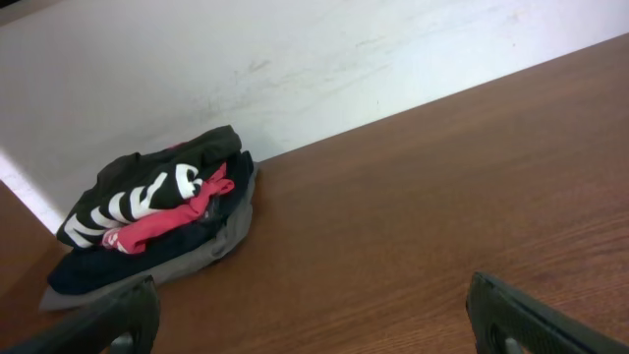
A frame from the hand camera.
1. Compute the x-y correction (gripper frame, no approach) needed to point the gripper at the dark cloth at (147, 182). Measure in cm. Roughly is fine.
The in-plane displacement from the gripper axis to the dark cloth at (147, 182) amounts to 22 cm left and 11 cm down.
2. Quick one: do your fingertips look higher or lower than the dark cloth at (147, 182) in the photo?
In the photo, the fingertips appear lower than the dark cloth at (147, 182).
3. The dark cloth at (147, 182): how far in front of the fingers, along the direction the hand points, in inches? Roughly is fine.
12 in forward.
